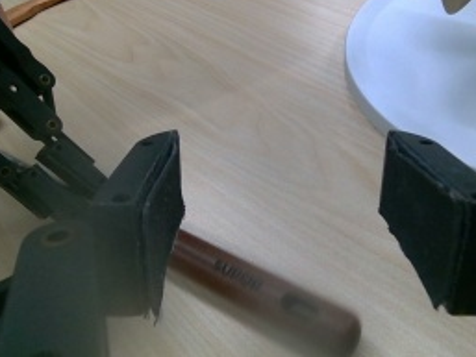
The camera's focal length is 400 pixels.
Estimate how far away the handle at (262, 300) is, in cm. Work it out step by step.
Actual span ≈ 2.3 cm
Endpoints: (250, 326), (275, 274)
Span in pixels = √((275 − 250)² + (326 − 274)²) = 58 px
Distance from the camera = focal length × actual span / span in pixels = 400 × 2.3 / 58 = 15.9 cm
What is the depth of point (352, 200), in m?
0.189
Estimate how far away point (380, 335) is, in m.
0.149
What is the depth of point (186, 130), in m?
0.241
